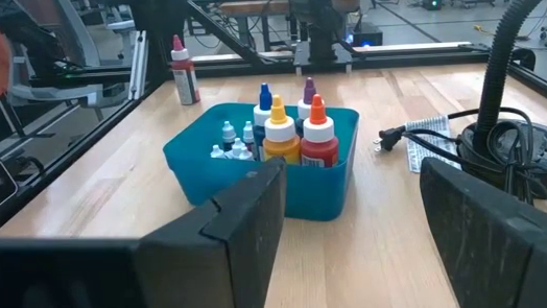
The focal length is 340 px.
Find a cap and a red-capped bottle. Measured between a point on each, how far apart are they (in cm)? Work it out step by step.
Cap: pixel (280, 124), depth ≈ 29.5 cm
Red-capped bottle: pixel (318, 147), depth ≈ 29.8 cm
Difference in the image plane ≈ 3.9 cm
Depth difference = 29.8 - 29.5 = 0.3 cm
Total distance = √(difference in the image plane² + depth difference²) = √(3.9² + 0.3²) = 3.9 cm
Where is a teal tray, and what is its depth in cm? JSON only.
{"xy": [206, 173], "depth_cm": 31.2}
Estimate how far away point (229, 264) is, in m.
0.06
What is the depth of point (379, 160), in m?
0.42
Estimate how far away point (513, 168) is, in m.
0.30
